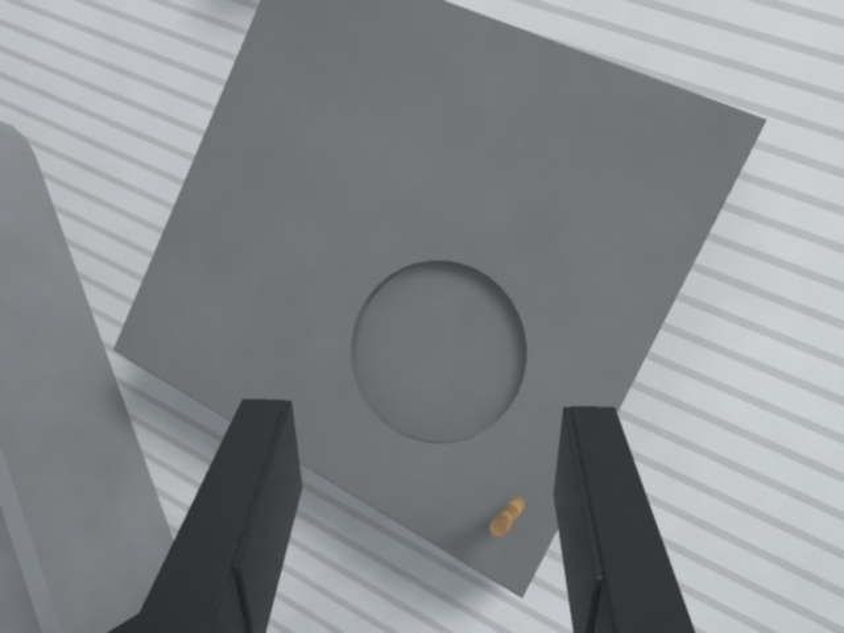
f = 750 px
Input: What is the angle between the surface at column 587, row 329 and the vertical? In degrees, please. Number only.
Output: 90
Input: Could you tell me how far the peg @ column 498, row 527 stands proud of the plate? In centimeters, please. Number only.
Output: 2.5
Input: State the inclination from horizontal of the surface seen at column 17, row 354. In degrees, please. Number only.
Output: 90
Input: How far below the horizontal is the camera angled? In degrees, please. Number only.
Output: 72
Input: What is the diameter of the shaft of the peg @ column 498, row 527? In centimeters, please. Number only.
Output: 0.4
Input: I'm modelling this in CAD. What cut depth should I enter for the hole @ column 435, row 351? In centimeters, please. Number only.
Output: 0.5
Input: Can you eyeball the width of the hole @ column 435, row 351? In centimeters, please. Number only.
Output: 5.1
